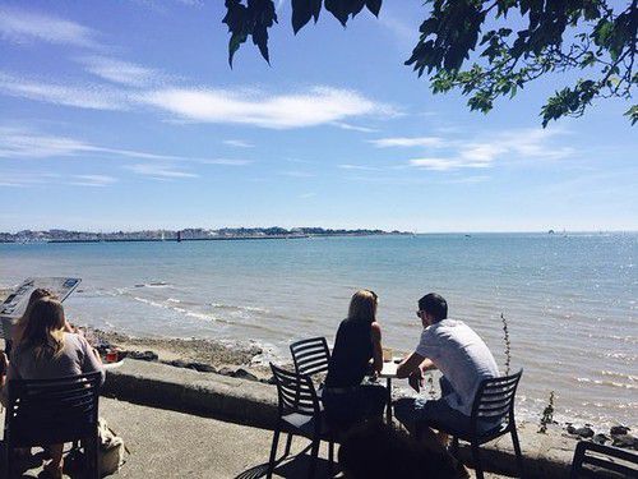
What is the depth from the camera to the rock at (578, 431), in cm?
762.7
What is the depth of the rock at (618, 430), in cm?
818.8
